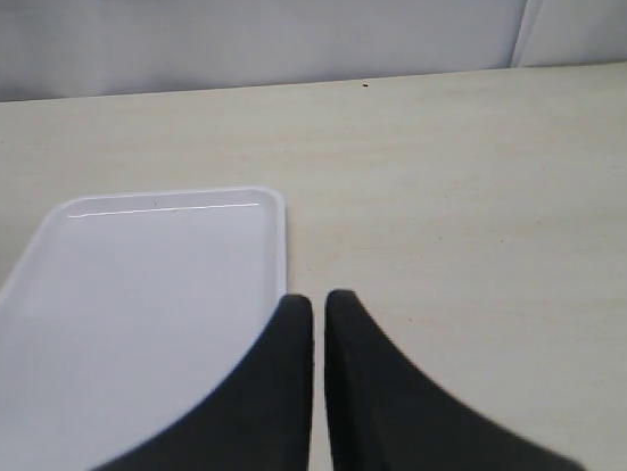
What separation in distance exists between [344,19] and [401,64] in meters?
0.09

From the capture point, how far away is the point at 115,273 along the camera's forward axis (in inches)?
16.22

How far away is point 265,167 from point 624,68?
0.45 metres

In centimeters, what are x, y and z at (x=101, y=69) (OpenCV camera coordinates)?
(-25.7, -20.1, 66.6)

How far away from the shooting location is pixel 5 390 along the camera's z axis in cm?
33.4

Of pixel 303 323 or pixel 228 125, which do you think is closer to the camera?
pixel 303 323

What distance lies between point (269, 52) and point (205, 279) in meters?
0.35

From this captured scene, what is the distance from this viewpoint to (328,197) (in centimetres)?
48.0

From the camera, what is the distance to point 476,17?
632 millimetres

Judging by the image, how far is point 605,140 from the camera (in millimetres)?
536

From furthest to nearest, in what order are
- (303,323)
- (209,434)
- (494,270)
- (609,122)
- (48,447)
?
(609,122) → (494,270) → (48,447) → (303,323) → (209,434)

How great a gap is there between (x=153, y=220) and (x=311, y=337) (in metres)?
0.39

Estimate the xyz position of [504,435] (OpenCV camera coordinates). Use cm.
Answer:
(2.2, 2.2, 6.6)

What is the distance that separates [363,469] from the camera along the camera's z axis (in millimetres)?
62

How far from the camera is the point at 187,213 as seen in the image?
1.543ft

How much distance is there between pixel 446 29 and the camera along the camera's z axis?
640 mm

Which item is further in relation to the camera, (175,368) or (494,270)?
(494,270)

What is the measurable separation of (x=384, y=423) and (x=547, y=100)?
24.33 inches

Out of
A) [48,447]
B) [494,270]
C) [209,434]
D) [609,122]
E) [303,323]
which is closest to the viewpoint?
[209,434]

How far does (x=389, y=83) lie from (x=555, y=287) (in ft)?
1.20

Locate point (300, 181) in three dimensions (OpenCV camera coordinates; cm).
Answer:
(-1.1, -4.9, 50.3)

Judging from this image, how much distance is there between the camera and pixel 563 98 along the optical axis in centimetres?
61.1

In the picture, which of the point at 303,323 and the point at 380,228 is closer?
the point at 303,323
